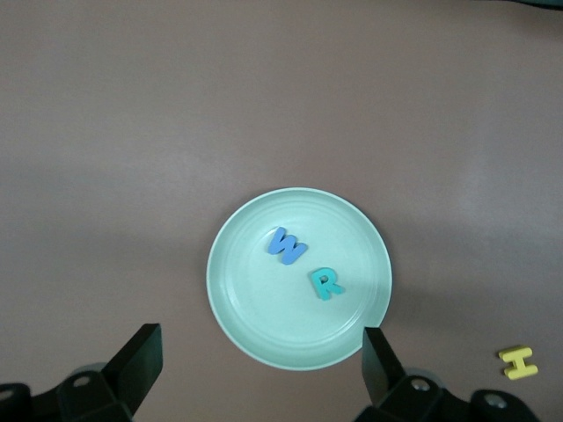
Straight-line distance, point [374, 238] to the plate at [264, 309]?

around 148 millimetres

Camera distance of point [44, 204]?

around 416 millimetres

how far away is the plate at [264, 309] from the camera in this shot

around 393 millimetres

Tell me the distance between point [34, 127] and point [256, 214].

around 296 millimetres

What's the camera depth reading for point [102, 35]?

around 405 millimetres

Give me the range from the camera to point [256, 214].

around 383 millimetres

